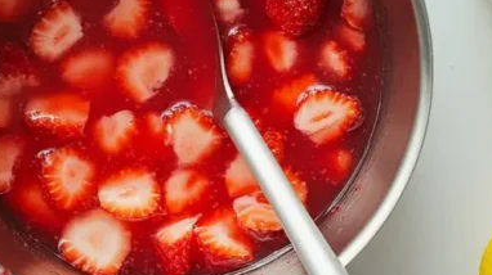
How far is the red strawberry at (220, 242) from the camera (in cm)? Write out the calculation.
Endpoints: (225, 207), (225, 270)
Real size ≈ 2.5 cm
Apparent size = 270 - 207 = 63 px
Focal length ≈ 1740 px
Depth = focal length × real size / apparent size = 1740 × 2.5 / 63 = 69.0 cm
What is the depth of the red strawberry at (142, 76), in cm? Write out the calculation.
Endpoints: (145, 44), (145, 102)
Real size ≈ 2.3 cm
Apparent size = 102 - 44 = 58 px
Depth = focal length × real size / apparent size = 1740 × 2.3 / 58 = 69.0 cm
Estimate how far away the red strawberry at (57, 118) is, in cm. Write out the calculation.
Endpoints: (23, 116), (88, 116)
Real size ≈ 2.6 cm
Apparent size = 88 - 23 = 65 px
Depth = focal length × real size / apparent size = 1740 × 2.6 / 65 = 69.6 cm
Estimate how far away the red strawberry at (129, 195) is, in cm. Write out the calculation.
Endpoints: (97, 195), (160, 195)
Real size ≈ 2.5 cm
Apparent size = 160 - 97 = 63 px
Depth = focal length × real size / apparent size = 1740 × 2.5 / 63 = 69.0 cm
